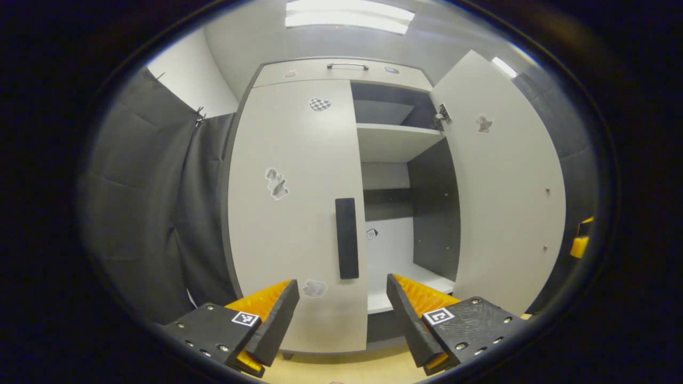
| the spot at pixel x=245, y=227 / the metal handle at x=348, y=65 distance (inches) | 23 |
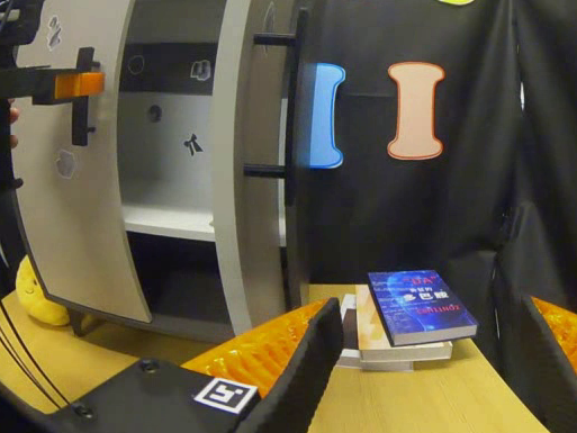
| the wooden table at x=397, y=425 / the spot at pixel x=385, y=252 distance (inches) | 27 |
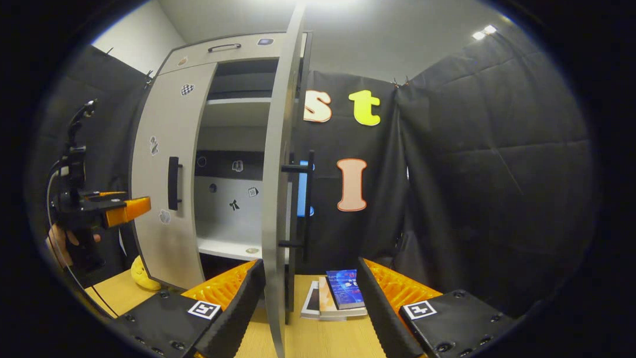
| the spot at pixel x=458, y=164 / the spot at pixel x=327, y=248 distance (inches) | 34 |
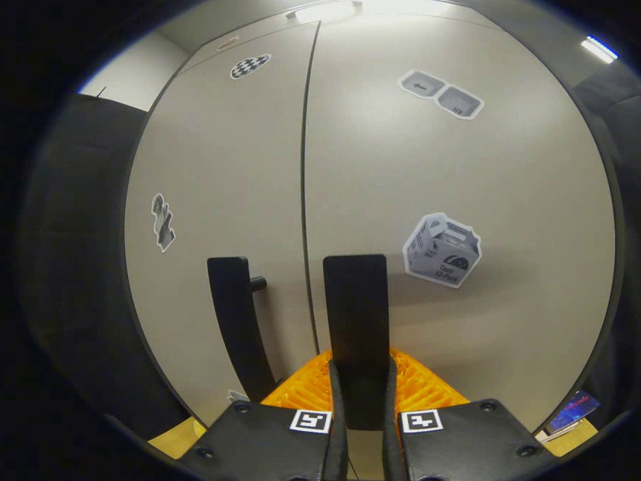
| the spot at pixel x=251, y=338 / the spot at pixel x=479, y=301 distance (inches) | 5 |
